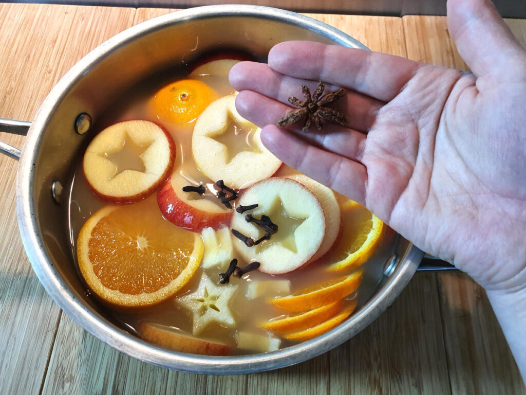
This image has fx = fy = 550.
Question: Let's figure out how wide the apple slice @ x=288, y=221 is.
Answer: 0.058 metres

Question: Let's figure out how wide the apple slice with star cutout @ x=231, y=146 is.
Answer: 0.058 metres

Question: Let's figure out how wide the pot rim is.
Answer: 0.210 metres

